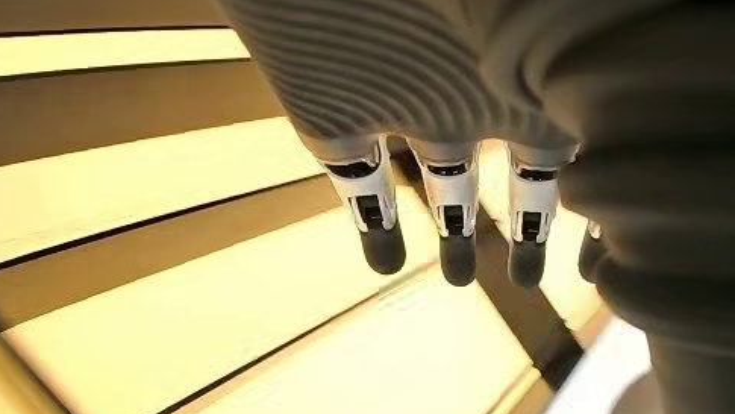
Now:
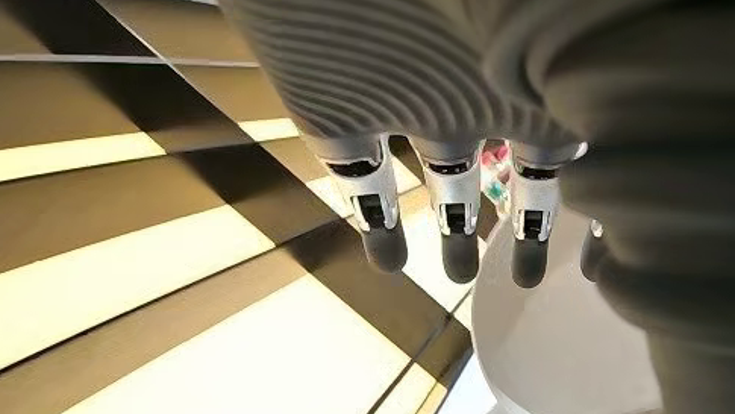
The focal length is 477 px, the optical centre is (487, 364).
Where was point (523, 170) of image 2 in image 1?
on the gripper
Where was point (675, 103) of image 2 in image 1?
on the gripper
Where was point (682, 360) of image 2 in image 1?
on the gripper
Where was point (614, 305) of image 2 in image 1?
on the gripper
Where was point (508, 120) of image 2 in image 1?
on the gripper
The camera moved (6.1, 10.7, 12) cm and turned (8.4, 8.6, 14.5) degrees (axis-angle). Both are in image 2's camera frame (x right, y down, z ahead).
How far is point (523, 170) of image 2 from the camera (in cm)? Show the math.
Match in image 1: it moves with the camera, so can't triangulate
Depth ≈ 14.4 cm
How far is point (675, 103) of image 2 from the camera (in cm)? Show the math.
Match in image 1: it moves with the camera, so can't triangulate
Depth ≈ 4.9 cm
